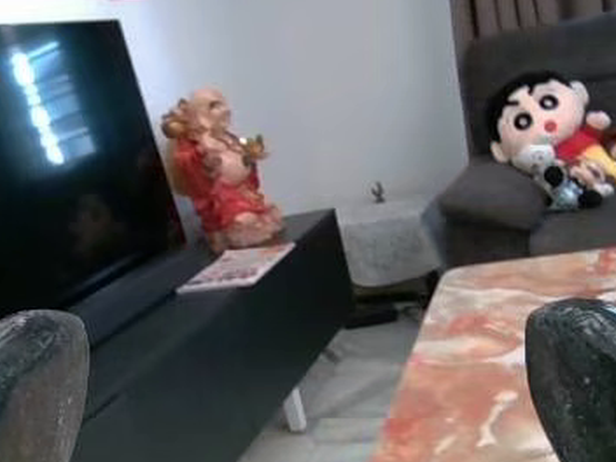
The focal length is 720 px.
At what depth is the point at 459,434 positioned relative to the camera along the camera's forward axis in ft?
1.57

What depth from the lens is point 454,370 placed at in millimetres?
575

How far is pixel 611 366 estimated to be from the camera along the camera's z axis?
3.15 inches

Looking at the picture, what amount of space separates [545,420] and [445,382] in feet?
1.55

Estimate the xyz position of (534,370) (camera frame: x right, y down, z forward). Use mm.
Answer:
(32, 20, 103)

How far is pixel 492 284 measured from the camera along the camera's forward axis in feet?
2.42

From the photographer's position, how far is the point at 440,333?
0.65 meters

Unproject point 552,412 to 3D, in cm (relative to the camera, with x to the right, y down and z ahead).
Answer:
(3.3, 2.5, 9.8)

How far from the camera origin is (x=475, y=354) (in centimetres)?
59.4

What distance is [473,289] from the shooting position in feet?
2.43

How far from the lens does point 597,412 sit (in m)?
0.08

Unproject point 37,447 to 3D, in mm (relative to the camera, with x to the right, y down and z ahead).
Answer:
(-30, 24, 74)

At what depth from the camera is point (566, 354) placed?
0.09 m
